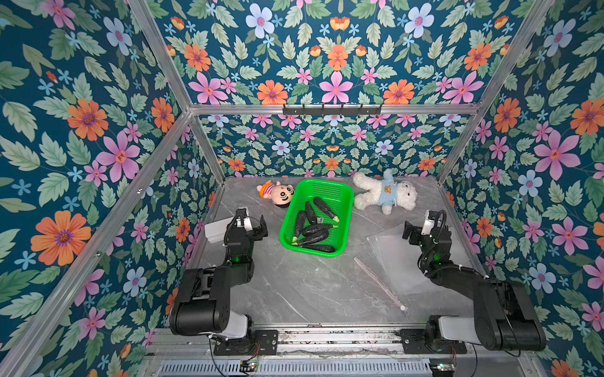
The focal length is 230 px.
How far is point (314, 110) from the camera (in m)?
0.938
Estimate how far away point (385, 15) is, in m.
0.717
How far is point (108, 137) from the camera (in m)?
0.621
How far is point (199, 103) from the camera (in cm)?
94.1
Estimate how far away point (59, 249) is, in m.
0.505
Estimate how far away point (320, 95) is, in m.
0.919
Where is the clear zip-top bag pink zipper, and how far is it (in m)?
(385, 287), 0.861 m
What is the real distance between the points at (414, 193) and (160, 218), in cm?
104.6
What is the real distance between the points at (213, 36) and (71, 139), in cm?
51.0
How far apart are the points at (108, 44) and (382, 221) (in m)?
1.087
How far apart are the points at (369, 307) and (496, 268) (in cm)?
53.1
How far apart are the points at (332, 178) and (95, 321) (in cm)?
99.8
